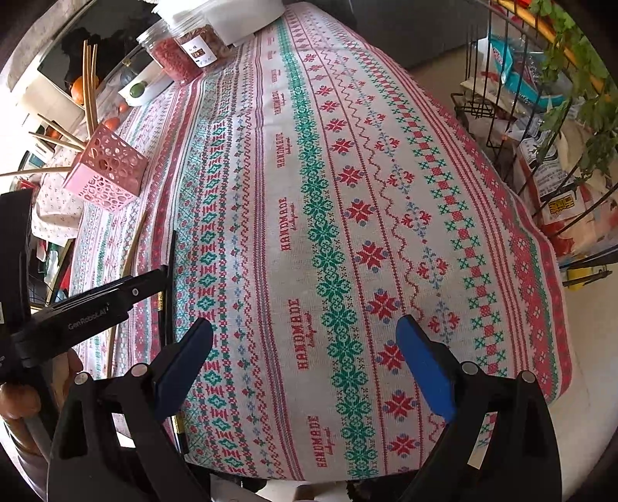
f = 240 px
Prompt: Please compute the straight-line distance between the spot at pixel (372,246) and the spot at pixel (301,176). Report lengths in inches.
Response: 3.0 in

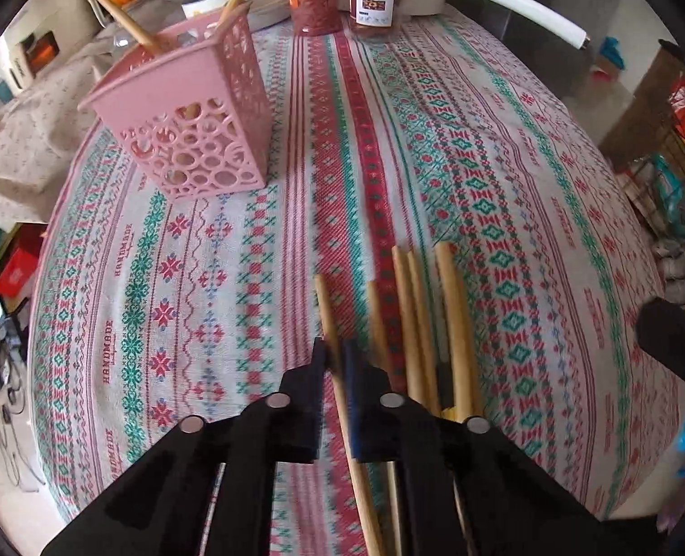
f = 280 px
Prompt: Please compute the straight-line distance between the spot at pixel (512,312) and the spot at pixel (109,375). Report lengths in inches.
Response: 9.6 in

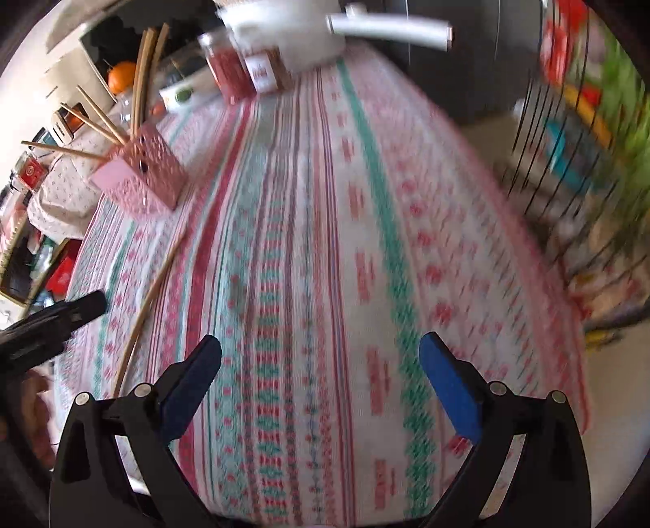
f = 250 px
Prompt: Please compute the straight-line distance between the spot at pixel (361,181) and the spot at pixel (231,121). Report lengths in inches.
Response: 10.1 in

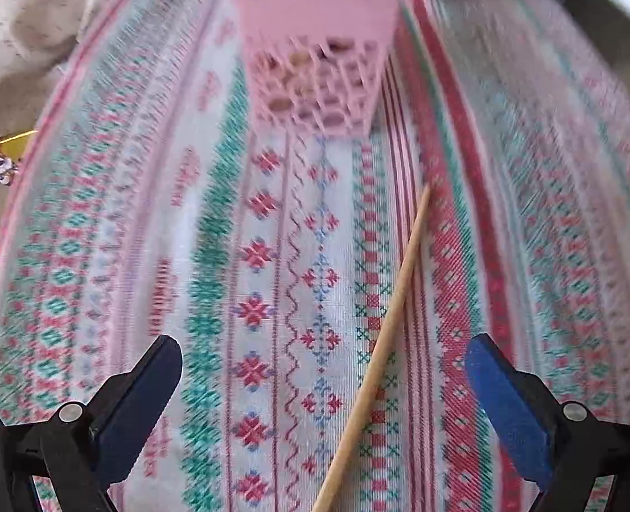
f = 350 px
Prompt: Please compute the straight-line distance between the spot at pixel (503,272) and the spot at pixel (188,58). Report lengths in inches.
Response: 10.5 in

